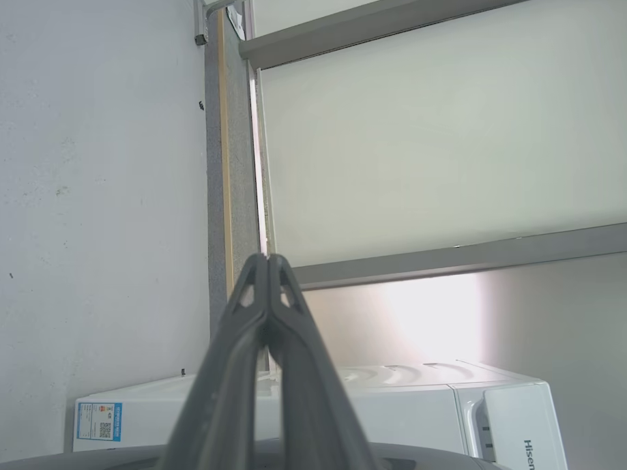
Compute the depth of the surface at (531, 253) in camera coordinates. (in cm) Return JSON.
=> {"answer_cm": 133.3}
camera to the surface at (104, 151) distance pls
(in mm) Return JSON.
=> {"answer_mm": 860}
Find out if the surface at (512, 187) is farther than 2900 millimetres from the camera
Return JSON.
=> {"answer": false}
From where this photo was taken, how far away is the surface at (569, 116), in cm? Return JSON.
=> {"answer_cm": 142.4}
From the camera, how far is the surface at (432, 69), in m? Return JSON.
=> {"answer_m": 1.604}
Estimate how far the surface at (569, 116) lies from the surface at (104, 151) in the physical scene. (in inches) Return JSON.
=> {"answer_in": 67.8}
